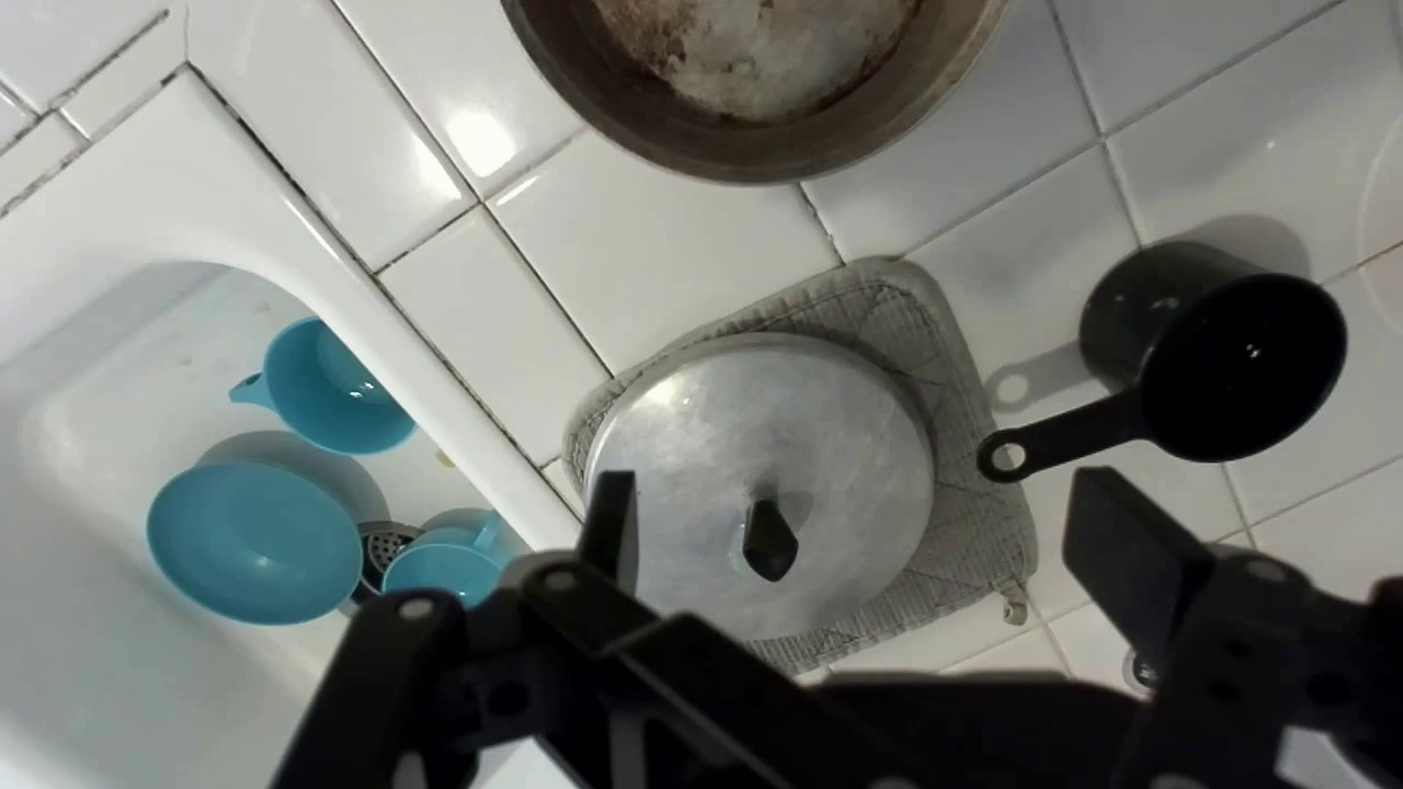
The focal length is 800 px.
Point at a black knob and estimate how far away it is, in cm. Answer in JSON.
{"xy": [771, 539], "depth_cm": 31.2}
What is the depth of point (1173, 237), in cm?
33.6
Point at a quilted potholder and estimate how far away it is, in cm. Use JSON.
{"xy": [977, 537], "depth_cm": 38.6}
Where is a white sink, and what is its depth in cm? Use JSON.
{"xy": [197, 197], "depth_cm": 31.5}
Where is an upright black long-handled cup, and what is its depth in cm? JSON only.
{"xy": [1239, 363], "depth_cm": 31.7}
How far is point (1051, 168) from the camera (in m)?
0.32
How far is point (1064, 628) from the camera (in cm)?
42.8
